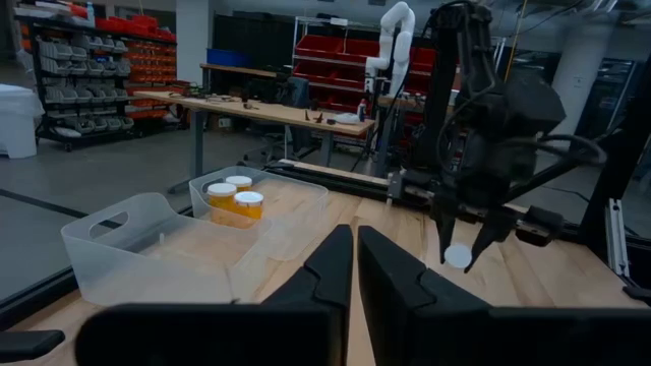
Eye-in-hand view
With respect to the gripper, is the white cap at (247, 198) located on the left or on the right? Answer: It's left for the white cap at (247, 198).
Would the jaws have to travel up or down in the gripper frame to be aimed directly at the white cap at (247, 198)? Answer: Shift down.
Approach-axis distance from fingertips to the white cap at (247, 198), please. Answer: Approx. 37.0 centimetres.
